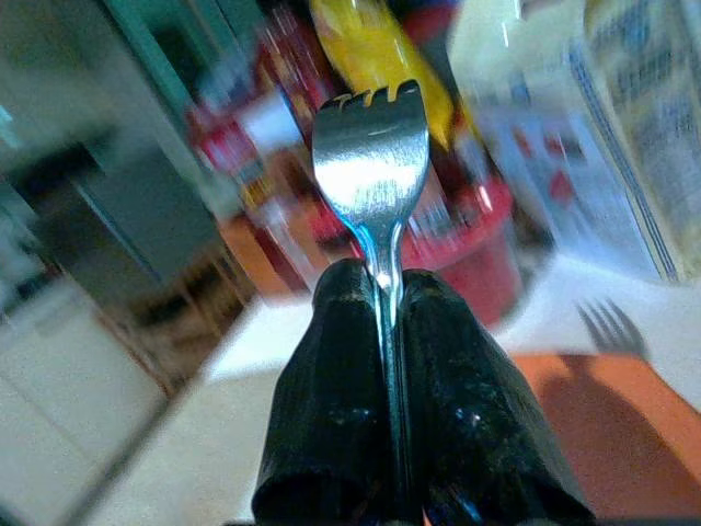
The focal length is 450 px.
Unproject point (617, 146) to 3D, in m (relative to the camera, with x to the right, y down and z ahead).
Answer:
(0.139, -0.058, 0.231)

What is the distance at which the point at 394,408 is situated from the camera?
0.216 feet

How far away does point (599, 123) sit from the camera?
0.746 ft

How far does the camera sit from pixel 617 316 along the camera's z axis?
0.900 feet

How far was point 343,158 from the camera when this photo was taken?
110 millimetres

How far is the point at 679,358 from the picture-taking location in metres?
0.233

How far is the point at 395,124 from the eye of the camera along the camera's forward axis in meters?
0.111

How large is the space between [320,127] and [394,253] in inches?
1.67

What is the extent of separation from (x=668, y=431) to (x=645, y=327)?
83 millimetres

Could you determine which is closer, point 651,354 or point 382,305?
point 382,305

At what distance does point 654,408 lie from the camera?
0.202m

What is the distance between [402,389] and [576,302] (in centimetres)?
26.9

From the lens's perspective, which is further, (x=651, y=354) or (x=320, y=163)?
(x=651, y=354)

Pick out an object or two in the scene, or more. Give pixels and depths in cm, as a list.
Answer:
- fork [372,174]: 10.7 cm

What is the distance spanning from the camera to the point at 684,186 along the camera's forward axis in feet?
0.808

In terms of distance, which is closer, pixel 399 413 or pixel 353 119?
pixel 399 413

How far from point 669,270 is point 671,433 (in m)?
0.114

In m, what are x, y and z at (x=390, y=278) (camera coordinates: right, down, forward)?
(0.008, 0.004, 0.093)
